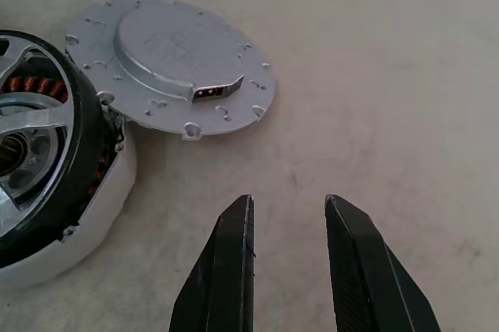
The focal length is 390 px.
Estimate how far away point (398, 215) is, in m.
0.166
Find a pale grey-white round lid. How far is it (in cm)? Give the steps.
Location: (170, 66)
Edge pixels: (67, 35), (272, 97)
Size in pixels = √((272 - 67)² + (97 - 35)²) = 214 px
Actual size ≈ 9.0 cm
Distance = focal length · actual size / size in pixels = 390 · 9.0 / 214 = 16.4 cm
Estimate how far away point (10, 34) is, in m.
0.137
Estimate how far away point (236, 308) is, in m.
0.063
